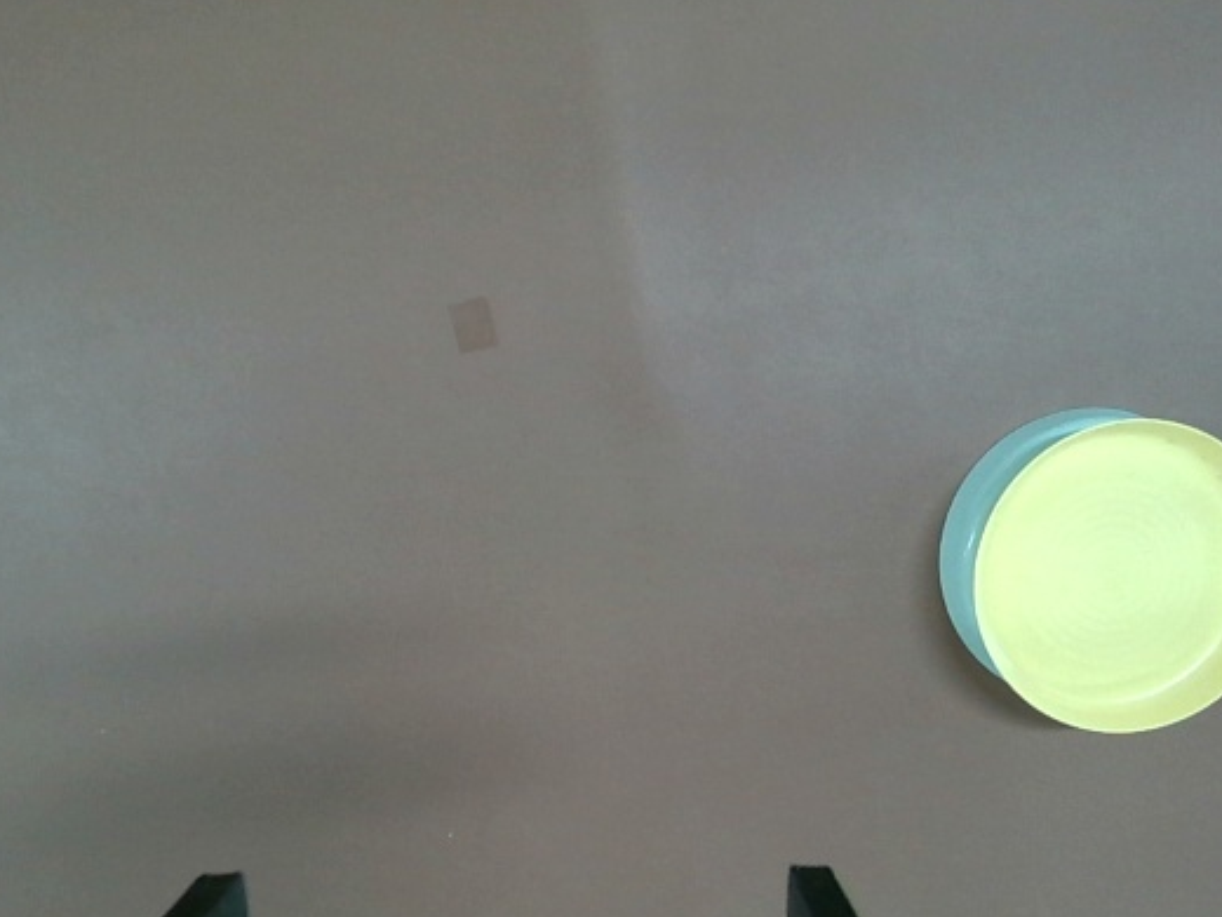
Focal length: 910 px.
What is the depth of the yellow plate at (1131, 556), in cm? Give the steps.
Physical size ≈ 18.0 cm
Edges: (1131, 419), (1131, 730)
Size in pixels = 730 − 419 = 311 px
Distance from the camera = focal length × physical size / size in pixels = 910 × 18.0 / 311 = 52.7 cm
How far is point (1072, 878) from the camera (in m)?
0.59
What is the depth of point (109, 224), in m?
0.54
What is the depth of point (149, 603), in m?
0.57
